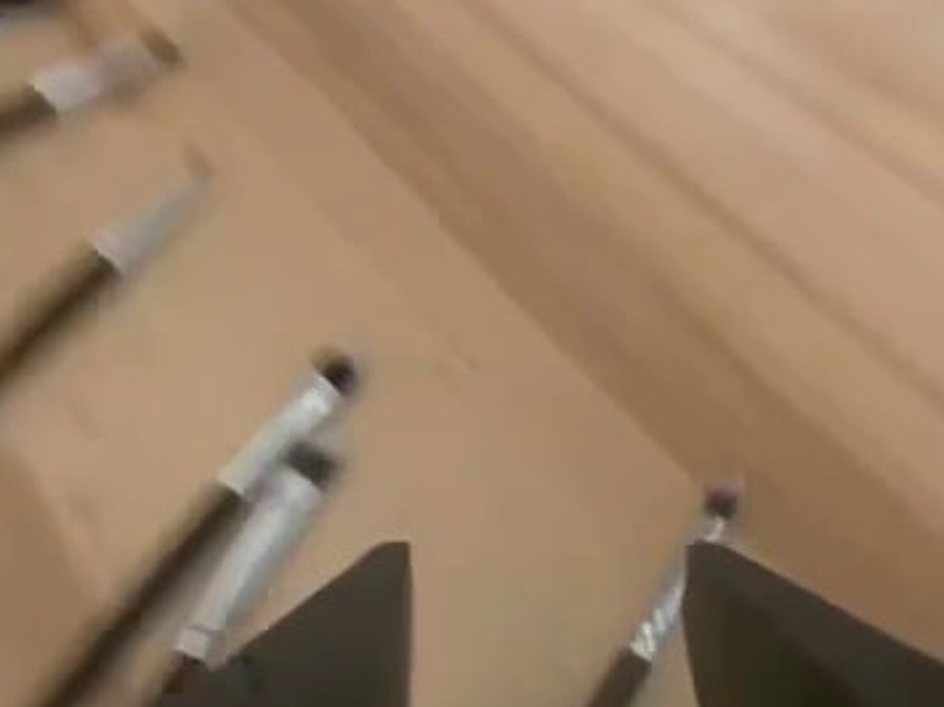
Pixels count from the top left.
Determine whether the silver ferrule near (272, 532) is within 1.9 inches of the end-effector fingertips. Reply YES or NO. NO
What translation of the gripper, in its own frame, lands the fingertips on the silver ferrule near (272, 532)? left 2.0 inches, down 1.0 inches, forward 2.3 inches
